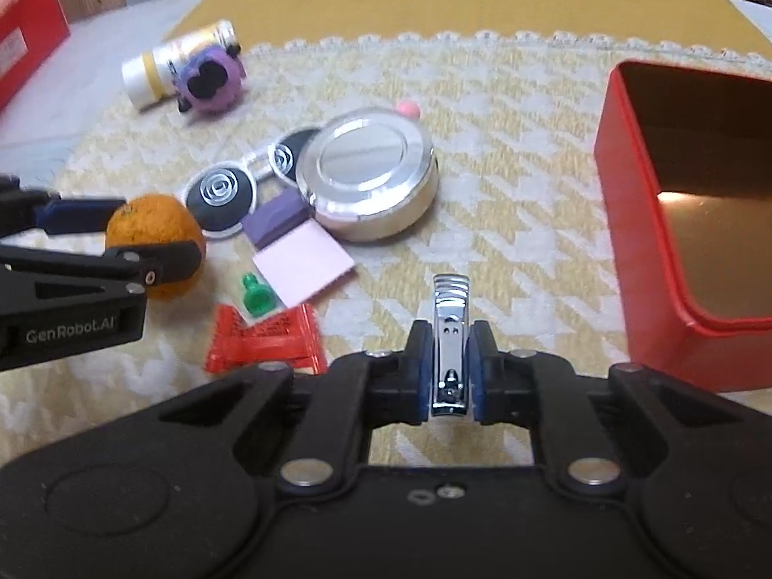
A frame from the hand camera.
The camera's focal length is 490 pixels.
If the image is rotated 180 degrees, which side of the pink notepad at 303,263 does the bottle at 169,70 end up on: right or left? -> right
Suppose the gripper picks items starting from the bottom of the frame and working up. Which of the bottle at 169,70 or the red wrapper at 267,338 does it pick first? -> the red wrapper
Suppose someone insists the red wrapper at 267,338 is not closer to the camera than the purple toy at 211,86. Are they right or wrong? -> wrong
